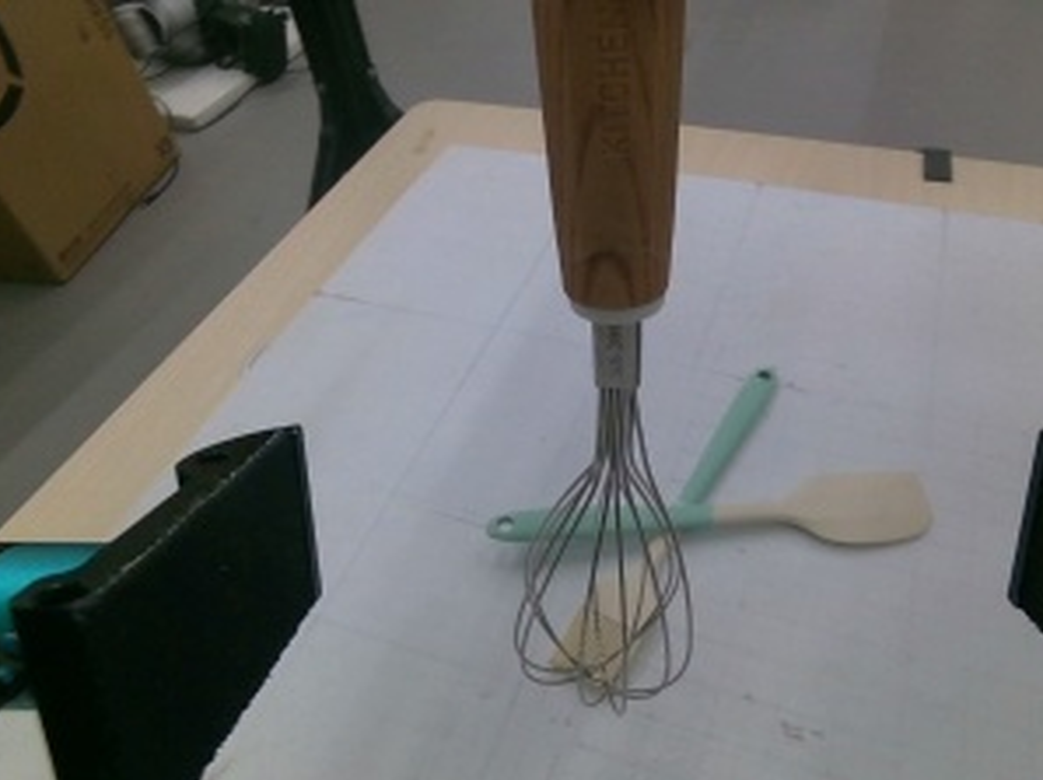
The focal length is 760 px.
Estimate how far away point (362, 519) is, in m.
0.380
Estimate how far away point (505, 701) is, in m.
0.315
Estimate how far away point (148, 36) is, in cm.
200.7
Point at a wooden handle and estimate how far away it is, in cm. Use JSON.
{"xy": [610, 43], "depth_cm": 11.0}
